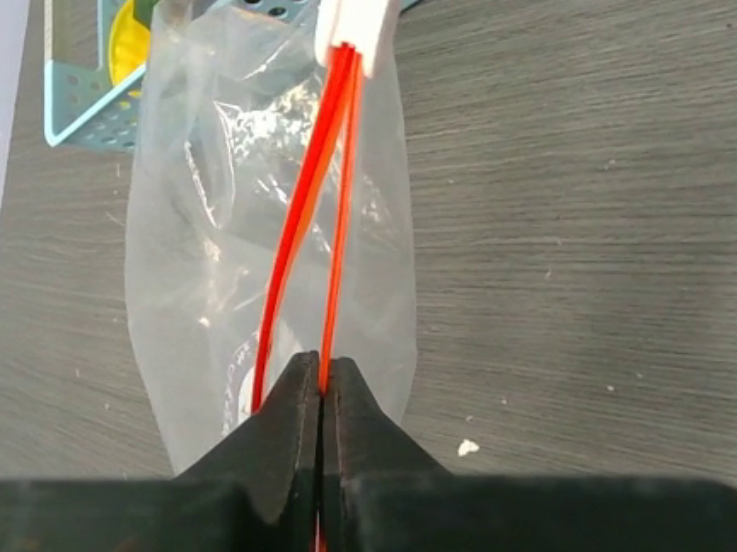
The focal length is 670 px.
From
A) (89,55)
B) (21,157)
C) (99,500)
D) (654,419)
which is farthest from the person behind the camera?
(21,157)

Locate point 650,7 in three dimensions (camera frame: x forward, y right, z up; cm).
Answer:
(26.2, 10.7, 10.2)

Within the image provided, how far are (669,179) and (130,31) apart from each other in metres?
0.333

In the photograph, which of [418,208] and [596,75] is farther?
[418,208]

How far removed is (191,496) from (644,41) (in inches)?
10.76

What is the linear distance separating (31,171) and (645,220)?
1.915 feet

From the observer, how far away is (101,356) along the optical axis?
50.6cm

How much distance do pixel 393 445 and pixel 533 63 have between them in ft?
0.784

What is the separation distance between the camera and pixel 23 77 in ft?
2.243

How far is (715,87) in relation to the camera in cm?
24.3

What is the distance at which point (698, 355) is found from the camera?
236 mm

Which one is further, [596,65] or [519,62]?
[519,62]

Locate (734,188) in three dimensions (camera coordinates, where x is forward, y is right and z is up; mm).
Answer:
(235, 125, 30)

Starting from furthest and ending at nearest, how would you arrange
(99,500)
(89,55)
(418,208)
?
1. (89,55)
2. (418,208)
3. (99,500)

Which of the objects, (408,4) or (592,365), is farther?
(408,4)

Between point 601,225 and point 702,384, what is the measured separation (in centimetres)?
6.9

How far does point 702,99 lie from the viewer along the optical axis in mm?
246

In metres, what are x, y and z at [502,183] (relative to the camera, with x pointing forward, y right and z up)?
(0.294, 0.058, 0.040)

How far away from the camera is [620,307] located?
0.255 meters

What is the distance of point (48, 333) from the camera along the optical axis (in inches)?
22.56

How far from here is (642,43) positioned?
262mm

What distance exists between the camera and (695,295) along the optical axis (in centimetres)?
23.9

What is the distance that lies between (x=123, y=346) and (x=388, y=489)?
0.488m
